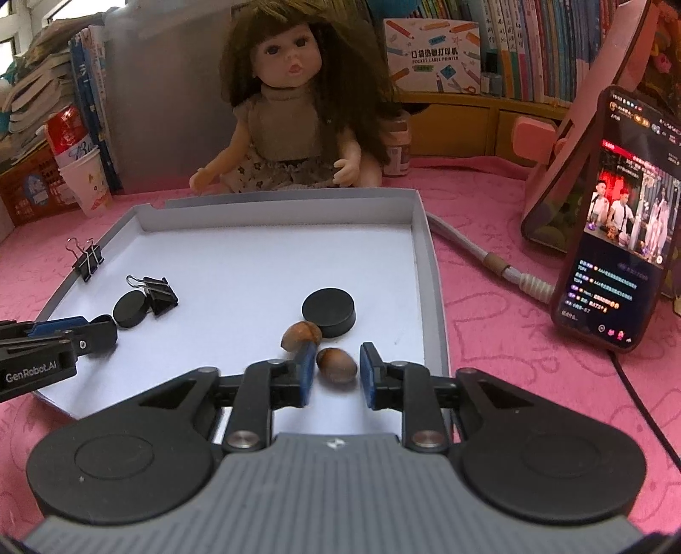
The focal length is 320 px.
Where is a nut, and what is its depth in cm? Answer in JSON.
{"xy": [301, 331], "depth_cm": 17.4}
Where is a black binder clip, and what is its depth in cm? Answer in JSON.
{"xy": [88, 260], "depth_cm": 23.3}
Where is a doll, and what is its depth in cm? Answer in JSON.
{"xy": [308, 87], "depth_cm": 27.5}
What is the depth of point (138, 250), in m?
0.286
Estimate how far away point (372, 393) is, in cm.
9.6
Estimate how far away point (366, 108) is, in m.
0.289
